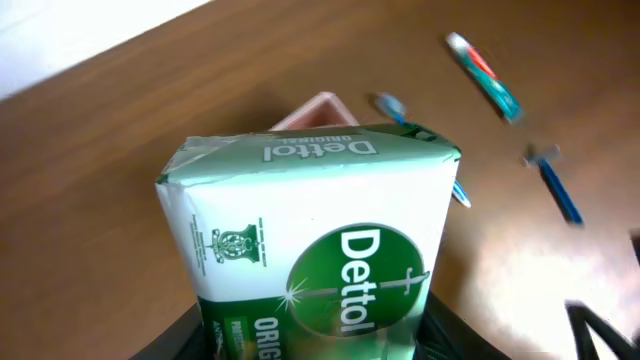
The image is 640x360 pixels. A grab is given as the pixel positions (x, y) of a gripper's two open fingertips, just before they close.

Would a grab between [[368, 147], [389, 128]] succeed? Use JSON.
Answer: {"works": false, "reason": "misses"}

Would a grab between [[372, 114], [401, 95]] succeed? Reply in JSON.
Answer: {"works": true}

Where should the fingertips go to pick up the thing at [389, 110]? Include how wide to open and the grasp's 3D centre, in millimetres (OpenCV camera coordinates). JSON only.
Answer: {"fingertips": [[379, 117], [400, 99]], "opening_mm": 42, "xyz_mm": [97, -102, 459]}

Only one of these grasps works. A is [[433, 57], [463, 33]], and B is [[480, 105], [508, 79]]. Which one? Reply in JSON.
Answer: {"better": "B", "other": "off_balance"}

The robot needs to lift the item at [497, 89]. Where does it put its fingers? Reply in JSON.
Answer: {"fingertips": [[461, 82], [497, 68]]}

